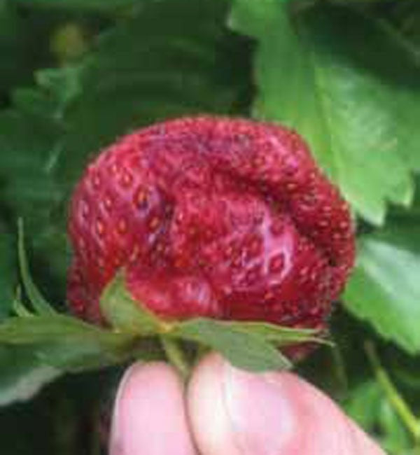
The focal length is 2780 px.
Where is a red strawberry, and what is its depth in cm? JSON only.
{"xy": [211, 224], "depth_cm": 46.0}
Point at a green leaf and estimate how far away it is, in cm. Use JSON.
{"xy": [233, 344], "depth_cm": 43.5}
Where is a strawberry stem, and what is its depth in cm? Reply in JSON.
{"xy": [175, 355], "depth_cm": 45.2}
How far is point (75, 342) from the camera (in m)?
0.450
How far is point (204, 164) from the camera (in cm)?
46.6
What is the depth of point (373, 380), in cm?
60.2
